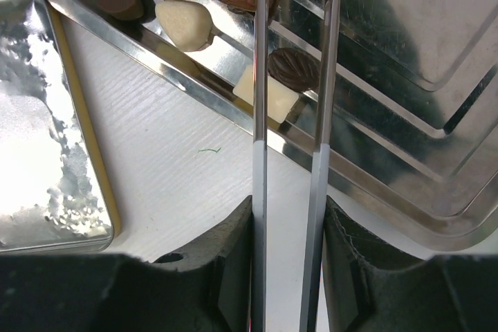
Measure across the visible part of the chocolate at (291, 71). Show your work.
Physical size ~ 2.3 cm
Edge pixels: (284, 84), (305, 51)
Size in pixels = sqrt((305 - 284)**2 + (84 - 51)**2) = 39 px
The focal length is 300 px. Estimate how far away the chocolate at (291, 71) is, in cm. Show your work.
Depth = focal length * physical size / size in pixels = 300 * 2.3 / 39 = 17.7 cm
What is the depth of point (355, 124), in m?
0.198
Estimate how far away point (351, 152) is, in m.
0.202
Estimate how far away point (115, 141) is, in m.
0.212
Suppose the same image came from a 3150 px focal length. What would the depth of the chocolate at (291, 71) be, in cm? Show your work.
Depth = focal length * physical size / size in pixels = 3150 * 2.3 / 39 = 185.8 cm
